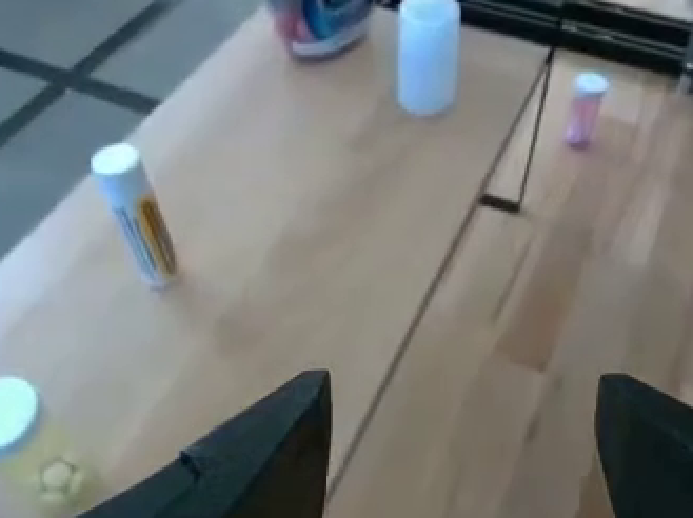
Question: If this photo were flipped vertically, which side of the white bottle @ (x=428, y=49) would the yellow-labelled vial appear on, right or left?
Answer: Left

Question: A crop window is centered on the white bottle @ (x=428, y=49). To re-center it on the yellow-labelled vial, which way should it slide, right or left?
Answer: Left

